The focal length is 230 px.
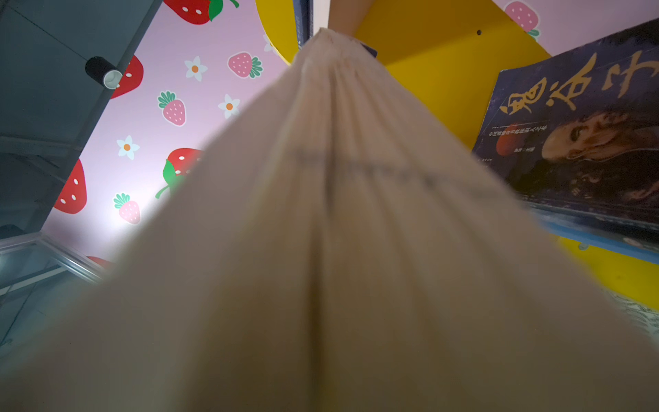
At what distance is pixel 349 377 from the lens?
2.53 inches

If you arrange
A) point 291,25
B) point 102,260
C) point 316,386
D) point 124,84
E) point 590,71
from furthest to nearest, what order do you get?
point 102,260
point 124,84
point 291,25
point 590,71
point 316,386

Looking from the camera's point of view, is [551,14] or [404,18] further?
[551,14]

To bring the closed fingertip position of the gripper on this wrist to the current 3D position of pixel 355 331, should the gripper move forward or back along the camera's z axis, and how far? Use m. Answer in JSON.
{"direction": "back", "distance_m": 0.024}

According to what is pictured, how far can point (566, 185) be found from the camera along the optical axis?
180 mm

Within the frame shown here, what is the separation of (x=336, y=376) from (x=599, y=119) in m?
0.26

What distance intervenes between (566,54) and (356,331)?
12.86 inches

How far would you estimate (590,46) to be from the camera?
20.9 cm

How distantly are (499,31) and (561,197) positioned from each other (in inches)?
8.94

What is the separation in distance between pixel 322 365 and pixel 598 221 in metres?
0.21

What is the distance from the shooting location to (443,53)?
29.0cm

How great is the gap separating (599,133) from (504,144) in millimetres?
86

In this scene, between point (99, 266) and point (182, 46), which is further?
point (99, 266)

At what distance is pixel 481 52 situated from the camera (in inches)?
11.47

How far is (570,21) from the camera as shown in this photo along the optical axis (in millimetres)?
400

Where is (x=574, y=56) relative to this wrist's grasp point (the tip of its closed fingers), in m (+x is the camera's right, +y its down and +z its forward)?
(0.238, -0.180, 0.125)

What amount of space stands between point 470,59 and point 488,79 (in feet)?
0.11

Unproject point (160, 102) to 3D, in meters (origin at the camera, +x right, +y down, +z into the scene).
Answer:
(-0.476, -0.267, 0.665)

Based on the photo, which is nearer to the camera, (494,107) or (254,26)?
(494,107)

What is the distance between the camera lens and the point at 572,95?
8.25 inches

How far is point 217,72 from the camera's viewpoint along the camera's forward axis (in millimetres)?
667

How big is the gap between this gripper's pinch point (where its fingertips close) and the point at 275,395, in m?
0.03

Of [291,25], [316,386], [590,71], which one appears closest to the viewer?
[316,386]

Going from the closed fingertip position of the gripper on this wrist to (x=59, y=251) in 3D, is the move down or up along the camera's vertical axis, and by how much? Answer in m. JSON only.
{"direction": "down", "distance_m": 0.087}

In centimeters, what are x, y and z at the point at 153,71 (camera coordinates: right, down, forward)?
(-49.0, -34.4, 65.5)

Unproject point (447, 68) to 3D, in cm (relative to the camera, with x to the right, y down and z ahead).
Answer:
(15.4, -15.7, 29.3)

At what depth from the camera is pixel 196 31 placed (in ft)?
2.14
